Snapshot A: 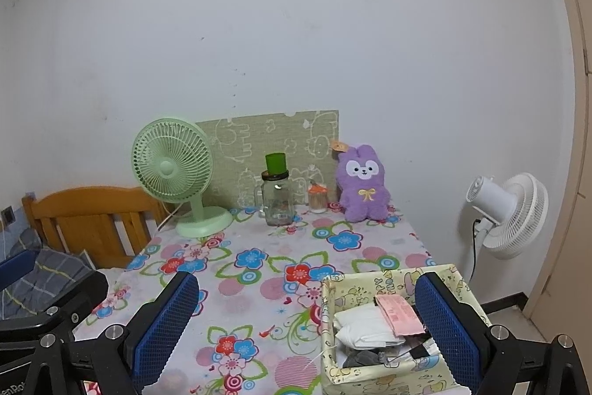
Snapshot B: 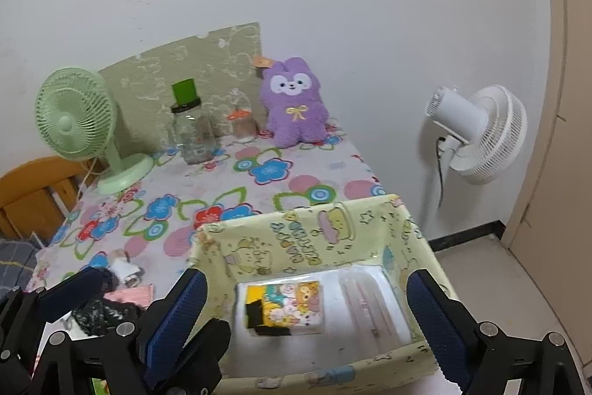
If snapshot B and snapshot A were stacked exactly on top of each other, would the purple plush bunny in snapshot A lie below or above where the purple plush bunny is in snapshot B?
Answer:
Below
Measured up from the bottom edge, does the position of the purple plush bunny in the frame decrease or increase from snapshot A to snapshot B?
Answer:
Increase
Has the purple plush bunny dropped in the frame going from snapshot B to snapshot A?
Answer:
Yes
